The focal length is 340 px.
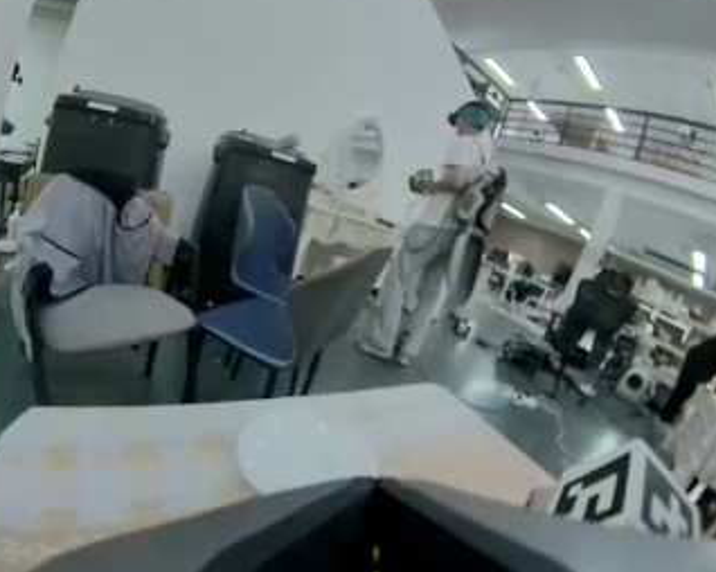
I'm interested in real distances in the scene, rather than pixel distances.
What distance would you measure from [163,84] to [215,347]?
1644 millimetres

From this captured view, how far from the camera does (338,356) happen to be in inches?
82.85

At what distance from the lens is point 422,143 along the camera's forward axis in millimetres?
3148

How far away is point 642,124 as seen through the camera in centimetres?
399.9

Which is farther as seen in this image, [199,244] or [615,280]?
[615,280]

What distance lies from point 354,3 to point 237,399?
283.2 centimetres

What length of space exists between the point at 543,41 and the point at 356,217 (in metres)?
6.630

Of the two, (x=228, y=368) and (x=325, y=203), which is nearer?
(x=228, y=368)

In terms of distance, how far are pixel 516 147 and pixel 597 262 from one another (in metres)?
2.338

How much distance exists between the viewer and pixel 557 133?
5088 mm

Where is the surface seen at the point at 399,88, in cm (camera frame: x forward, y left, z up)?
(276.0, -35.4, 173.0)

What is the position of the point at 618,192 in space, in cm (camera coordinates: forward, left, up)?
(406.9, -368.0, 139.9)

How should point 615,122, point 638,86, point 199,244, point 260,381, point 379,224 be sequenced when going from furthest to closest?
point 638,86
point 615,122
point 379,224
point 199,244
point 260,381

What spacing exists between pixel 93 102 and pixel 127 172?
0.344m

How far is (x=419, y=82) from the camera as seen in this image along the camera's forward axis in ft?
9.329

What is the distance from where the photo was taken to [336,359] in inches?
80.94

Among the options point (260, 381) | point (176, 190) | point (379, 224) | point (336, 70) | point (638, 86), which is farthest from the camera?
point (638, 86)

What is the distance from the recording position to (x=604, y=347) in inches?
97.75

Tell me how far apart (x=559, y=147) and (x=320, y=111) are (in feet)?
14.067

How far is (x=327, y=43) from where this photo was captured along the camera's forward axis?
225.2 centimetres

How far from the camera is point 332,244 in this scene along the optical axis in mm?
2541

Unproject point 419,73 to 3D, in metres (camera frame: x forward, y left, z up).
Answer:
(2.809, -0.547, 1.939)

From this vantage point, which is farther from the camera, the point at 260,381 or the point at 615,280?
the point at 615,280
